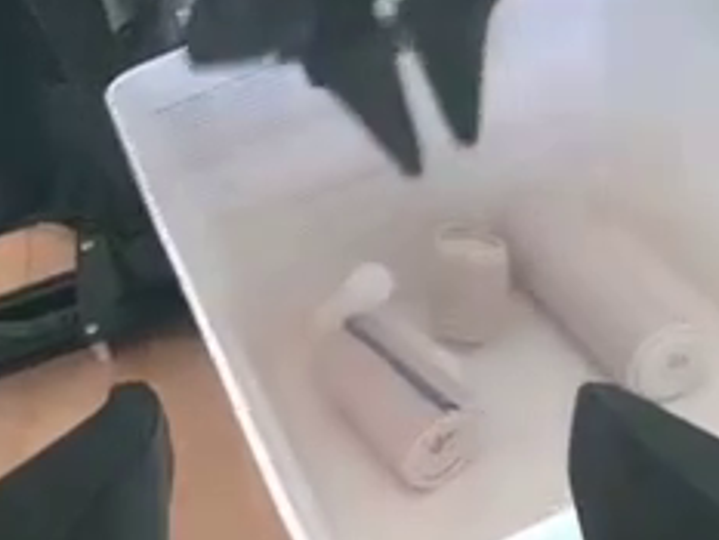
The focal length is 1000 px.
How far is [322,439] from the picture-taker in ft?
1.891

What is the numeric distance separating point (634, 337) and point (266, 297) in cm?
21.4

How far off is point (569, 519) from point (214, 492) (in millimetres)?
362

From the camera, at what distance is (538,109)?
2.003ft

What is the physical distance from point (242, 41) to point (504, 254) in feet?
0.818

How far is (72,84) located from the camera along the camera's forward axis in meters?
0.615

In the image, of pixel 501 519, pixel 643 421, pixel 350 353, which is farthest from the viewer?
pixel 350 353

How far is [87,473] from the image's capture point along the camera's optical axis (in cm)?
7.7

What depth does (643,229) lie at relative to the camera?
62.3 cm

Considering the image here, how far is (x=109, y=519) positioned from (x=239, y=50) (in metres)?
0.352

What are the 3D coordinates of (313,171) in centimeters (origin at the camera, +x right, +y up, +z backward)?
(-2.8, 5.7, -57.7)

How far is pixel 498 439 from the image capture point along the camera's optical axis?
545 millimetres

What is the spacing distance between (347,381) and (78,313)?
0.771ft

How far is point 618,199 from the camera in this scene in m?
0.638

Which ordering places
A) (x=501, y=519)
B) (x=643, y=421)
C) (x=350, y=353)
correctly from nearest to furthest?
(x=643, y=421) → (x=501, y=519) → (x=350, y=353)

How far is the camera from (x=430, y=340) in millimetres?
607

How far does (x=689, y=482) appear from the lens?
8.4 cm

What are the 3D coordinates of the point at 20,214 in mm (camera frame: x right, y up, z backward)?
(-307, 51, -879)

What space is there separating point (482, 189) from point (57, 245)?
38.2 centimetres

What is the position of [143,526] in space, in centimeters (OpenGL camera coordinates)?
(-1.8, -2.2, -8.4)

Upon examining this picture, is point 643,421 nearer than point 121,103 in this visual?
Yes
